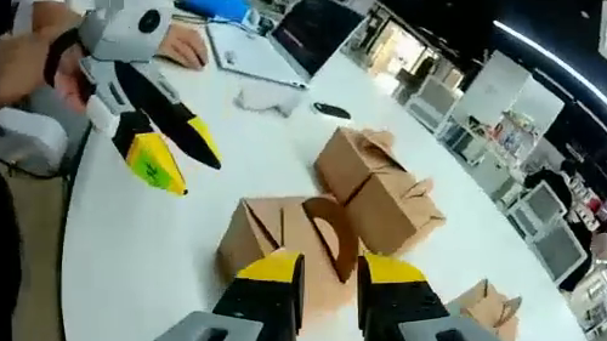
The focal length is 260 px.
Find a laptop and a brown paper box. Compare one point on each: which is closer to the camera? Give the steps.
Laptop: pixel (288, 57), depth ≈ 75.2 cm
Brown paper box: pixel (355, 154), depth ≈ 35.7 cm
Depths: 35.7 < 75.2
Answer: brown paper box
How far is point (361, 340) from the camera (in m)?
0.200
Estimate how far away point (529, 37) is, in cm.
284.0
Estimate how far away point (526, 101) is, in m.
3.131
